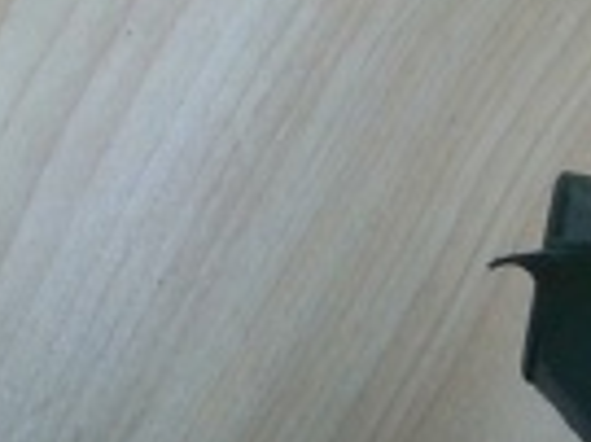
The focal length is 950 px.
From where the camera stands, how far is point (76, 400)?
153mm

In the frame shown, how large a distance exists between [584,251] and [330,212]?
0.064 metres

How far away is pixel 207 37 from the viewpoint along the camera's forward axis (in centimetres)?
18.0

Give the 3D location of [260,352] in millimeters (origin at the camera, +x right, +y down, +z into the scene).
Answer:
(-6, 21, 155)

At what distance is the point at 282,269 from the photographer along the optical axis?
6.32 inches

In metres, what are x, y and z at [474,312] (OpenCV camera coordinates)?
(0.027, 0.015, 0.156)

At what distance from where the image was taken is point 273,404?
151 mm

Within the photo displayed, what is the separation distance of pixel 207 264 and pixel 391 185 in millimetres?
34

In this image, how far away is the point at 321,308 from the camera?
15.7 centimetres

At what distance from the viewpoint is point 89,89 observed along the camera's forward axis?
17.7cm

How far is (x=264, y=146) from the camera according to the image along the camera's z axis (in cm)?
17.0

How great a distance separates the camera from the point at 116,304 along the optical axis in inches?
6.28

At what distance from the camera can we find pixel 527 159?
0.543 feet

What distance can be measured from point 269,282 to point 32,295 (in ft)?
0.135

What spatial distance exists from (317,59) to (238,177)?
2.7 cm

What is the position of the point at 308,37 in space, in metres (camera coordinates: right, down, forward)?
(0.002, -0.034, 0.178)
